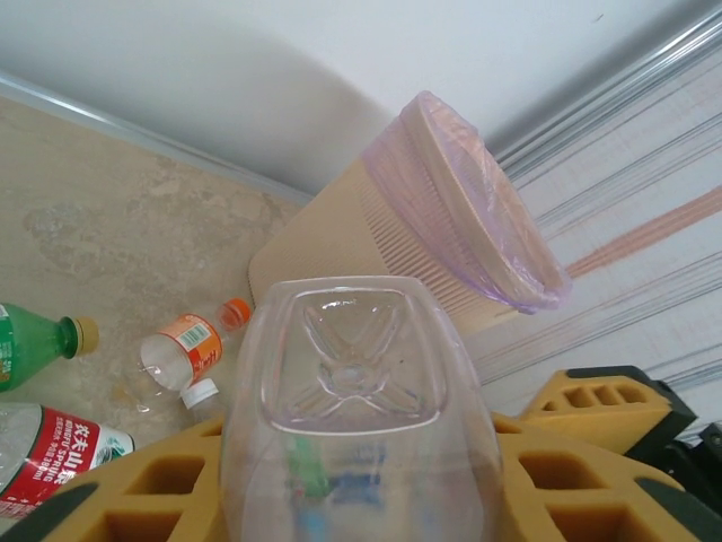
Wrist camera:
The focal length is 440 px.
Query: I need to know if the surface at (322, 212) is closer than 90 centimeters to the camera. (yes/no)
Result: yes
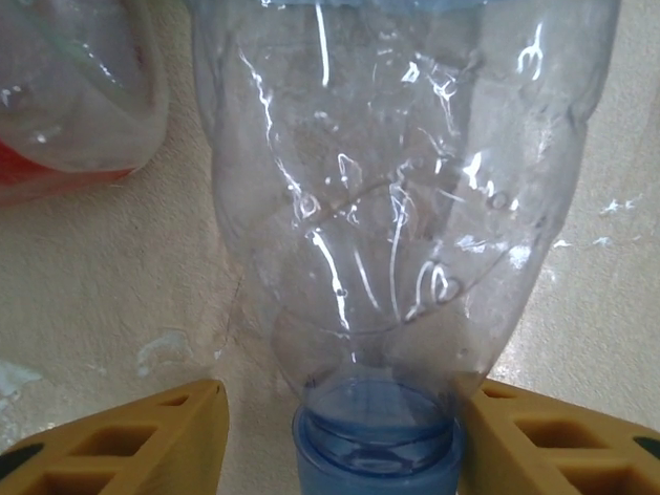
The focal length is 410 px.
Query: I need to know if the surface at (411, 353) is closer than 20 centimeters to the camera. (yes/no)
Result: yes
